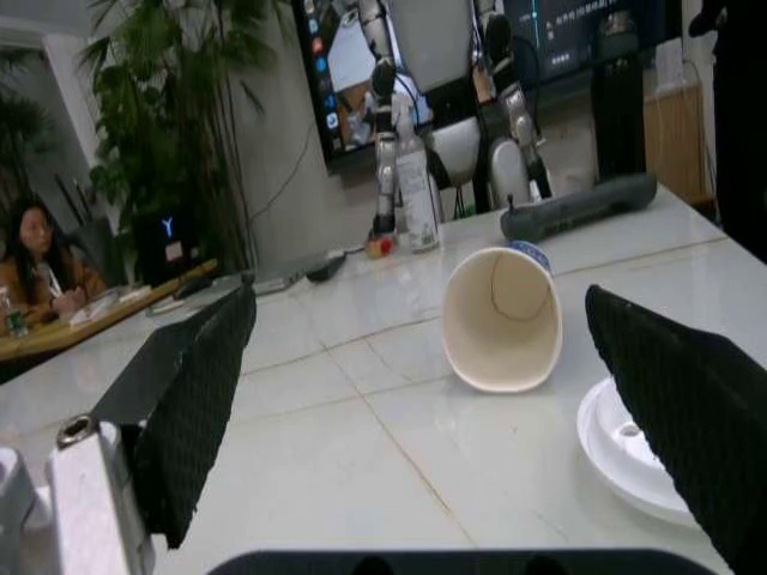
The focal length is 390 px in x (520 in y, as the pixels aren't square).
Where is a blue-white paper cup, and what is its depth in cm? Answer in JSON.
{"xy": [505, 316], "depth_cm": 30.4}
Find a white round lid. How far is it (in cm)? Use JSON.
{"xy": [630, 445], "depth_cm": 20.2}
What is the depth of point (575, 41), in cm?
200.6
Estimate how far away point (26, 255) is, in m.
2.118
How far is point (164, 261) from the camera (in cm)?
186.5
